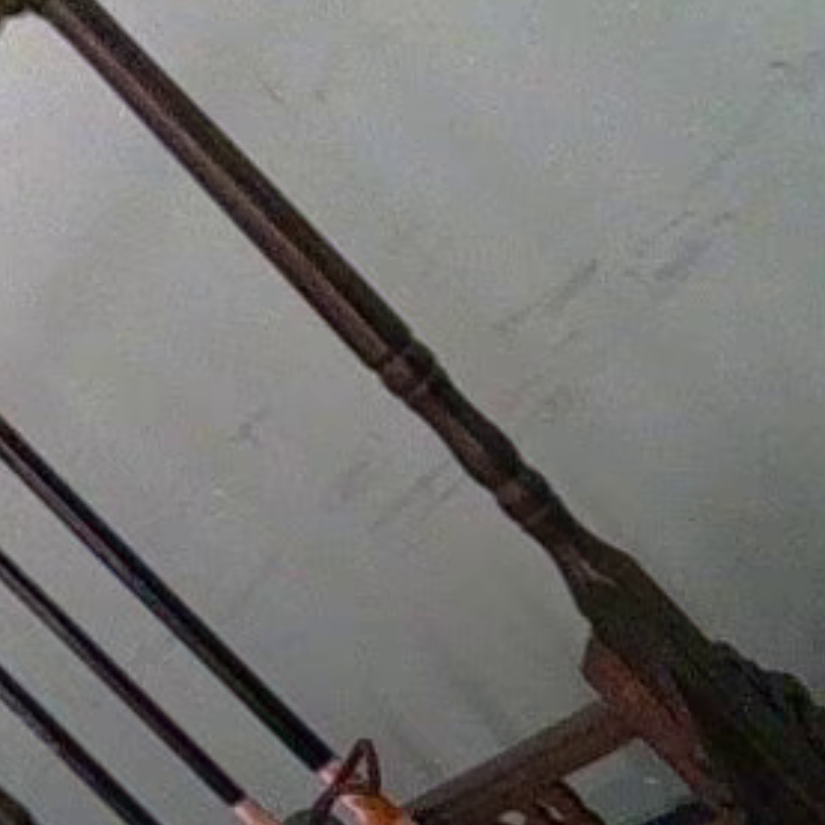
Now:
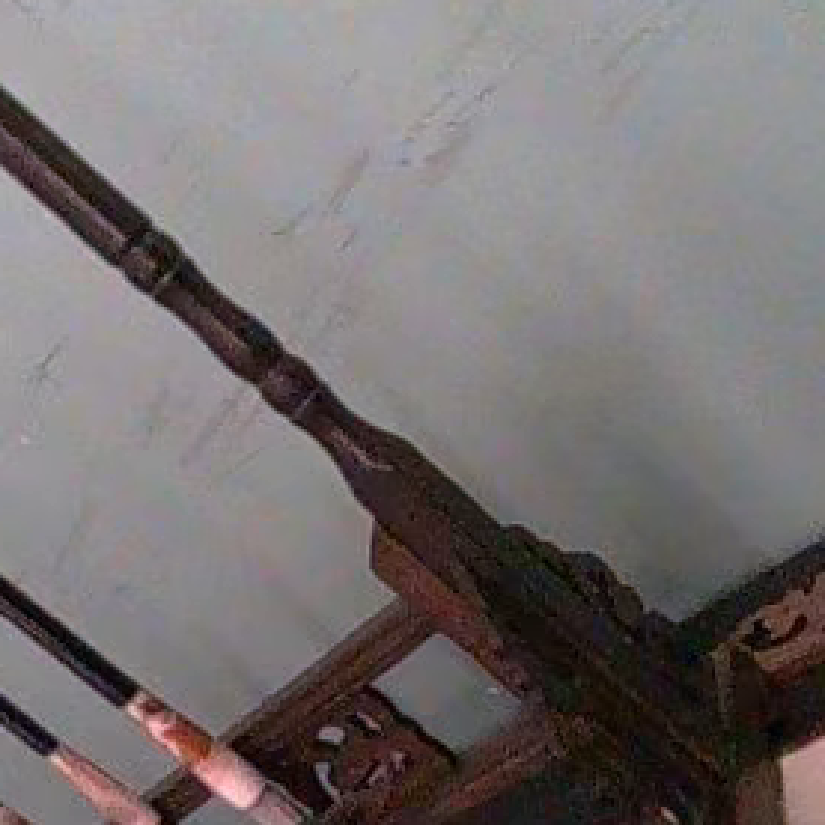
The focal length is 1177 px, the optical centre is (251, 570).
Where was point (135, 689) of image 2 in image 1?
[329, 755]
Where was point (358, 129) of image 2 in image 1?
[591, 239]
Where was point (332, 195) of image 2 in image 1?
[556, 297]
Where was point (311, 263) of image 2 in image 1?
[526, 358]
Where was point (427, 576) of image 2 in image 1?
[636, 686]
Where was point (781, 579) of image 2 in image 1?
out of view
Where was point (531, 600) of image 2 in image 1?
[737, 719]
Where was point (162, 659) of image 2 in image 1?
[323, 712]
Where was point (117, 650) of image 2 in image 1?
[280, 699]
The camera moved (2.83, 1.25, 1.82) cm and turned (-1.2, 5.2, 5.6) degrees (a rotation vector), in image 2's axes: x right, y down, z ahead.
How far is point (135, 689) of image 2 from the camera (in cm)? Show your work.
Match in image 1: (329, 755)
Lens distortion: small
Without the rotation = (329, 755) rotated by (1.2, -5.2, -5.6) degrees = (239, 726)
Disparity in x = 239 − 135 = 104 px
Pixels from centre = 239 − 251 = -12 px
Depth = (focal length × move right − pixels from centre × move ahead) / disparity = (1177 × 2.83 − (-12) × 1.82) / 104 = (3330.91 − (-21.84)) / 104 = 3352.75 / 104 = 32.2 cm
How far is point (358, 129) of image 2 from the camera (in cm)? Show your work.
Match in image 1: (591, 239)
Lens distortion: small
Without the rotation = (591, 239) rotated by (1.2, -5.2, -5.6) degrees = (446, 193)
Disparity in x = 446 − 358 = 88 px
Pixels from centre = 446 − 251 = 195 px
Depth = (focal length × move right − pixels from centre × move ahead) / disparity = (1177 × 2.83 − 195 × 1.82) / 88 = (3330.91 − 354.9) / 88 = 2976.01 / 88 = 33.8 cm
